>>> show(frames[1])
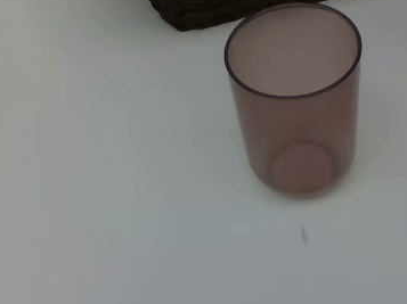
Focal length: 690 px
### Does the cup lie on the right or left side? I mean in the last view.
right

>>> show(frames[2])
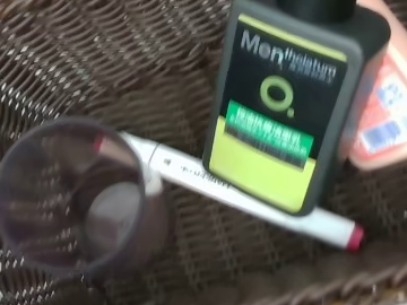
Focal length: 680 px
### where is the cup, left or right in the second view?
left

